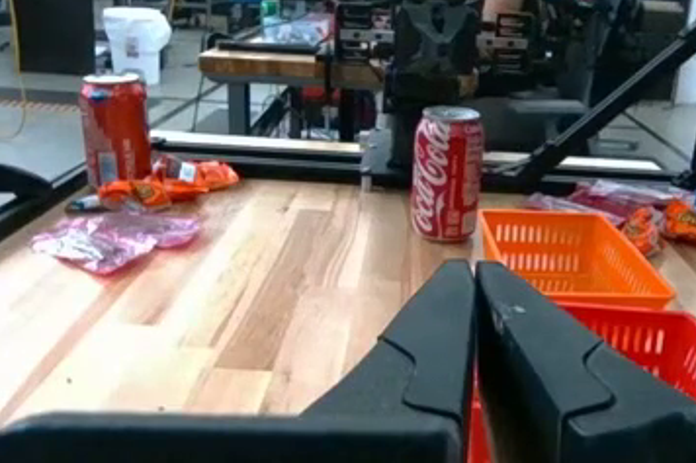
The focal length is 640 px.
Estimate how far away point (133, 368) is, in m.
0.40
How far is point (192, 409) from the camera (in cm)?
37.0
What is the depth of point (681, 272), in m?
0.59
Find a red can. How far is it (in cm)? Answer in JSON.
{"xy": [448, 141], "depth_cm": 58.3}
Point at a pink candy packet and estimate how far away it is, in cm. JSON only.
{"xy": [100, 243], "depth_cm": 56.2}
